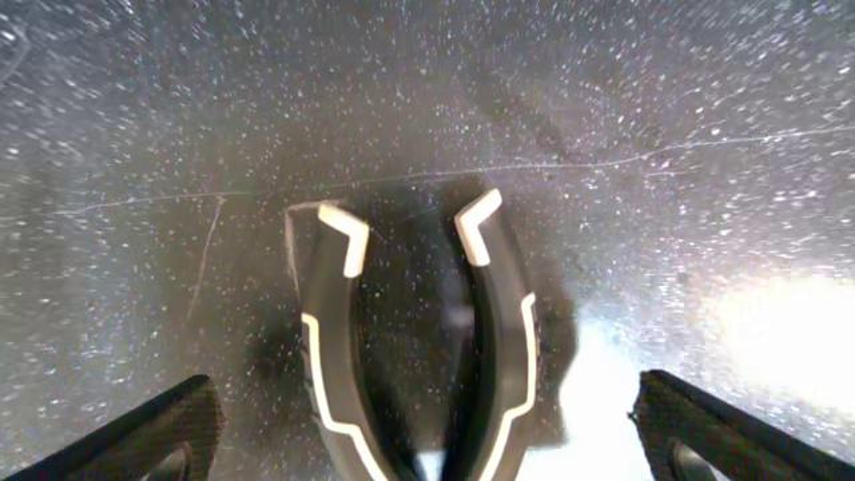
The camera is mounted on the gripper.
How much space is there between your fingertips and the pliers at pixel (357, 446)? No need to be exact. Spell it out.
=> two centimetres
